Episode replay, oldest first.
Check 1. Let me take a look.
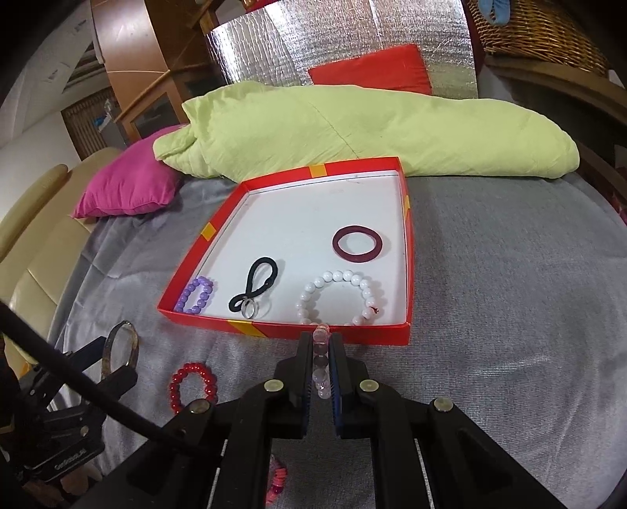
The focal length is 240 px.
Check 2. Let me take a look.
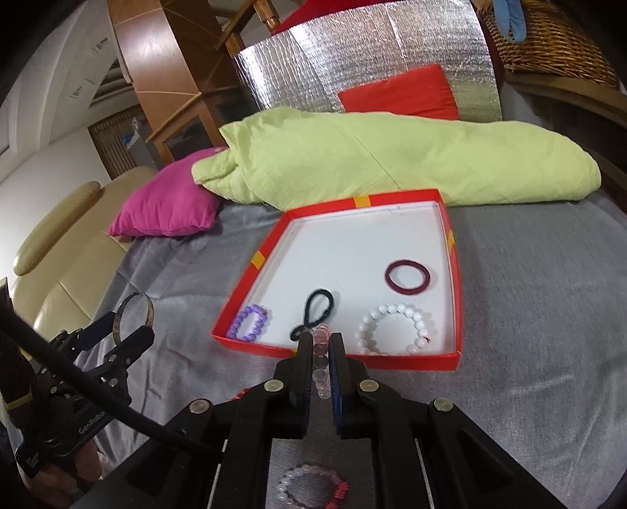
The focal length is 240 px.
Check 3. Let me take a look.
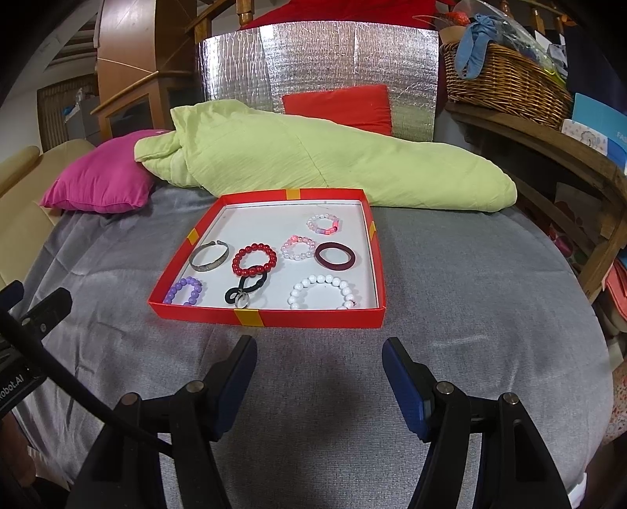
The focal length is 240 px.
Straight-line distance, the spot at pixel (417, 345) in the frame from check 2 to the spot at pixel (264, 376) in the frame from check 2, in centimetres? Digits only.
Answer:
15.2
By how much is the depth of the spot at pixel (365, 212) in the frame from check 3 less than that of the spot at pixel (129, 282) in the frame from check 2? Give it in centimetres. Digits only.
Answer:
13.9
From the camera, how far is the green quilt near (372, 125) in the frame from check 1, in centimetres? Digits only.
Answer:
30.9
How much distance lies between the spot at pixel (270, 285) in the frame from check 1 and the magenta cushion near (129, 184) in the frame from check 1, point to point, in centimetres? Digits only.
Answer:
55.0
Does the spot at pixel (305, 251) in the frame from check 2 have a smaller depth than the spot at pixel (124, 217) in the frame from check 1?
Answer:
Yep.
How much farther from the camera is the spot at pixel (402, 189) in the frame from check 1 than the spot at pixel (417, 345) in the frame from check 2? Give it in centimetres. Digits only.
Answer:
7.6
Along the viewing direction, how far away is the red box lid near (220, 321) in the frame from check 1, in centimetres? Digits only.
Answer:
19.5
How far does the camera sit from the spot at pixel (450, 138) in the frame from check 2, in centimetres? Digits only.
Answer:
29.8
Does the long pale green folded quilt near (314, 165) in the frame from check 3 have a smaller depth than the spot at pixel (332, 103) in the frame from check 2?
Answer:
Yep.
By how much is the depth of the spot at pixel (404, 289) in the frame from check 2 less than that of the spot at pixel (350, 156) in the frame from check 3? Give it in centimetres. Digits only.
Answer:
16.8
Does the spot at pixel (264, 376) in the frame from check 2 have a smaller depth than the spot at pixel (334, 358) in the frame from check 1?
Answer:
Nope.
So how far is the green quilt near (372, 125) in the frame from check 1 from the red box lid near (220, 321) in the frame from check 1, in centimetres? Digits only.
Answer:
33.8
